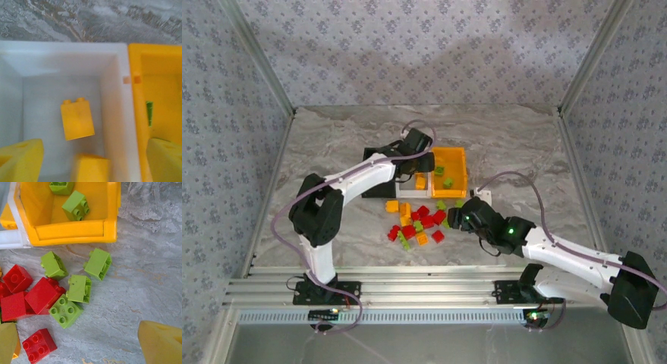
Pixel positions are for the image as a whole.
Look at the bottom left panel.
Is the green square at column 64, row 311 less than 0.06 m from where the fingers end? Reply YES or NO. NO
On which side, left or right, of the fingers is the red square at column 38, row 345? left
